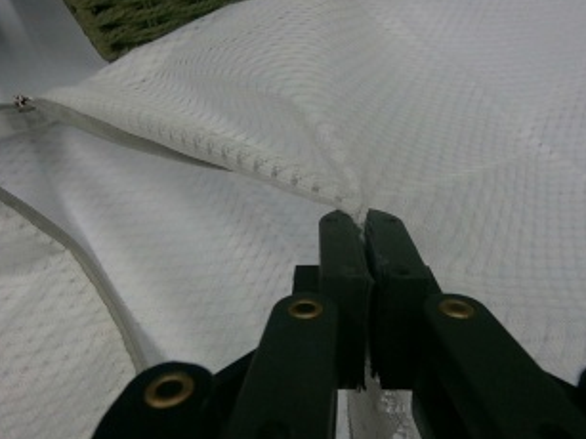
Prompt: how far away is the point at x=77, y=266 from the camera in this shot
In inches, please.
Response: 7.6 inches

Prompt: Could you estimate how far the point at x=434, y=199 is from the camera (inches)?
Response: 7.8 inches

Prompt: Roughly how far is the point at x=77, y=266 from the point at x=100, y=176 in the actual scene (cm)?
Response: 4.9 centimetres

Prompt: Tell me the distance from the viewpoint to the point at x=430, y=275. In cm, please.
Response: 7.8 centimetres

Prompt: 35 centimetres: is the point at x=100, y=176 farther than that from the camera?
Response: Nope

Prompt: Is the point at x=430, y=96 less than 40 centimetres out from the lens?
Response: Yep

